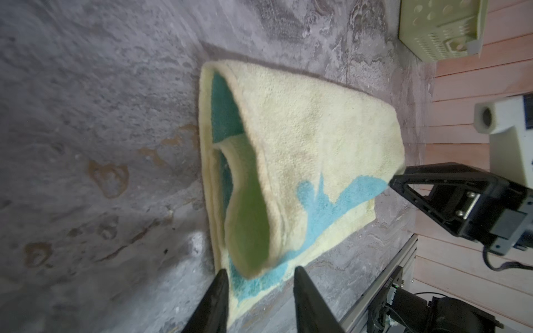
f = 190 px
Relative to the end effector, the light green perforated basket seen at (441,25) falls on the right.
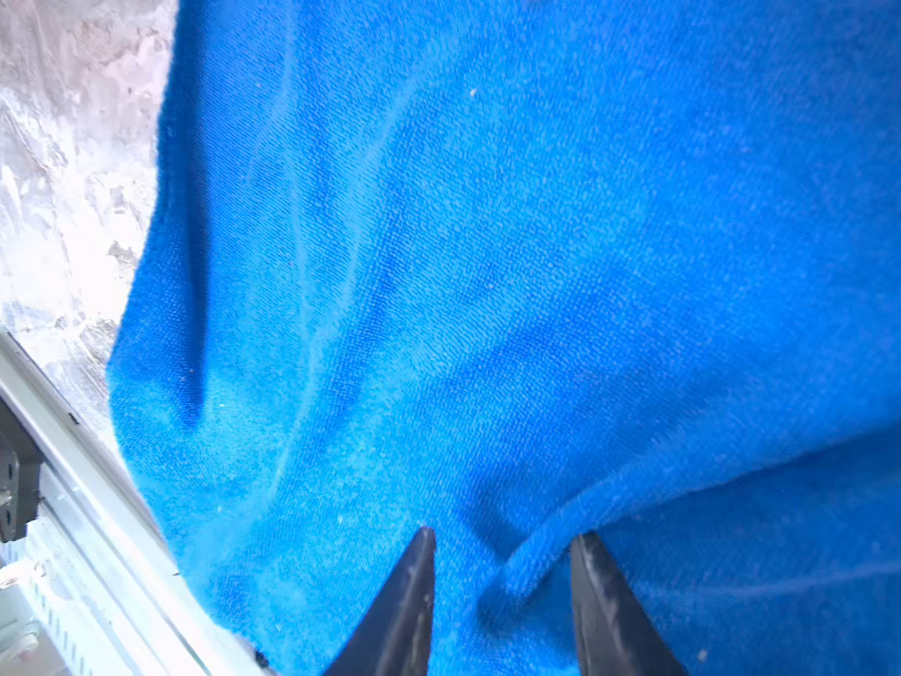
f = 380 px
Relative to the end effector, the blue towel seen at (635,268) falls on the right.
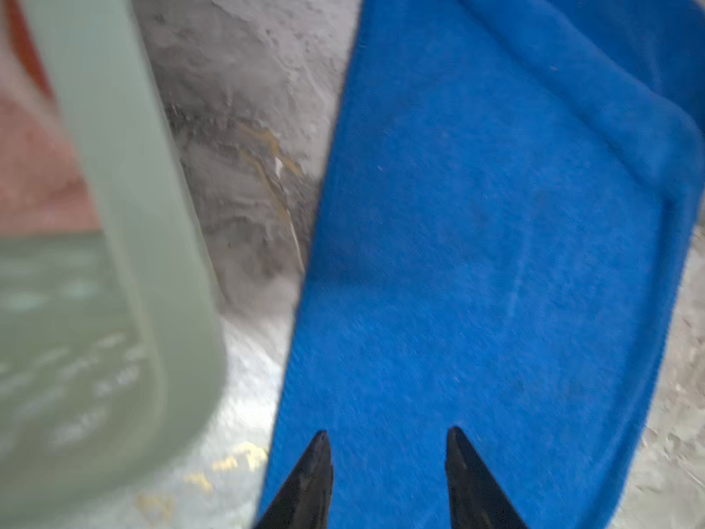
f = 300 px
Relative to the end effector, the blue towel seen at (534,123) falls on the right.
